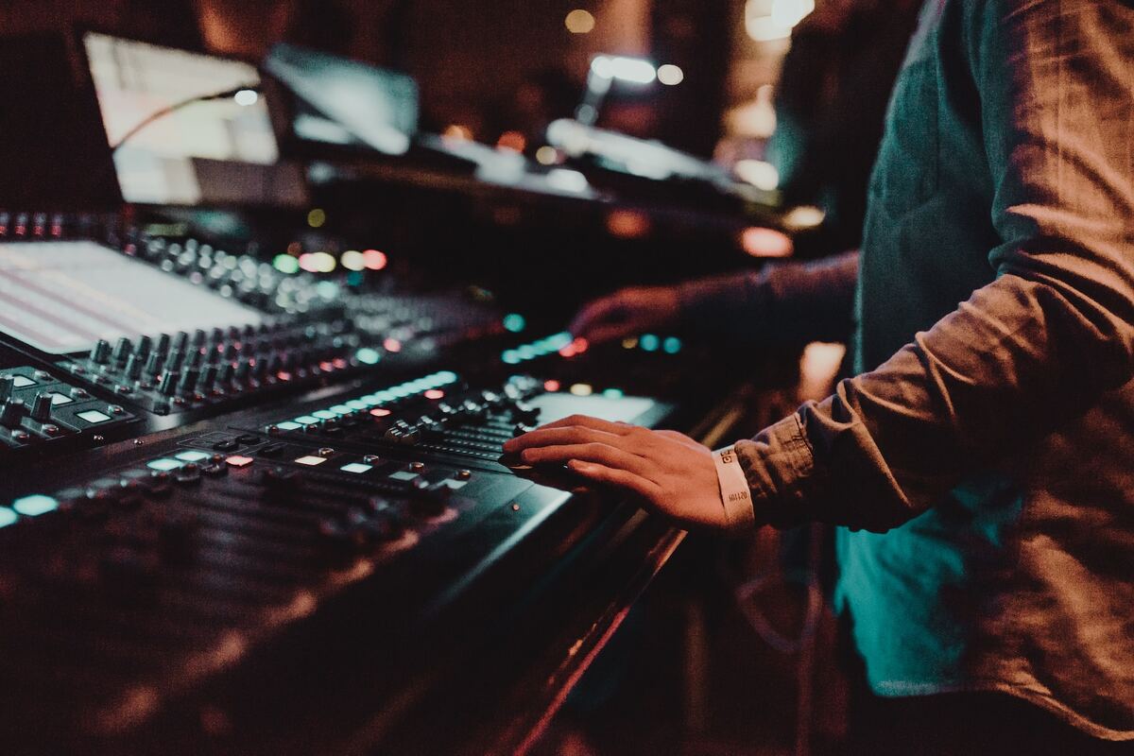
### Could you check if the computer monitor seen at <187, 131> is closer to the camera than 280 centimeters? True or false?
True.

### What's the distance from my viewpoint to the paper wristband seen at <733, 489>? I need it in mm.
~714 millimeters.

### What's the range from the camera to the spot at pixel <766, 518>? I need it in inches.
~28.0 inches.

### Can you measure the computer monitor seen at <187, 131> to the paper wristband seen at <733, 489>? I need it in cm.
~89.9 centimeters.

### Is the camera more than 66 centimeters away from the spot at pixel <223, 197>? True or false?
True.

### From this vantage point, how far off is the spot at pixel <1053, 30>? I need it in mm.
~657 millimeters.

